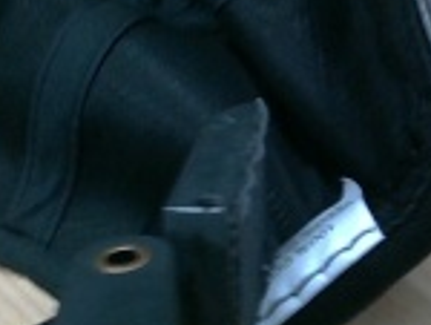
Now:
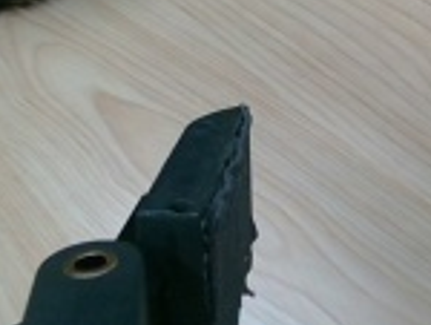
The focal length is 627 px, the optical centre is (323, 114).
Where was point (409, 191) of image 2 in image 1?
out of view
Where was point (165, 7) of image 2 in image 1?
hidden
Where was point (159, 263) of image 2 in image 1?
on the gripper
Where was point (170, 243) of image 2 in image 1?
on the gripper
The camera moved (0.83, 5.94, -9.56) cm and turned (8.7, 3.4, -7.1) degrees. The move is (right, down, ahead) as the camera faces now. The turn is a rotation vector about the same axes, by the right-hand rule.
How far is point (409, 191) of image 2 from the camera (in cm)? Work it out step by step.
Same point in image 1: out of view, so can't triangulate
Depth ≈ 20.9 cm
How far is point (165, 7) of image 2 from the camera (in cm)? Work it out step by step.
Same point in image 1: hidden, so can't triangulate
Depth ≈ 27.7 cm
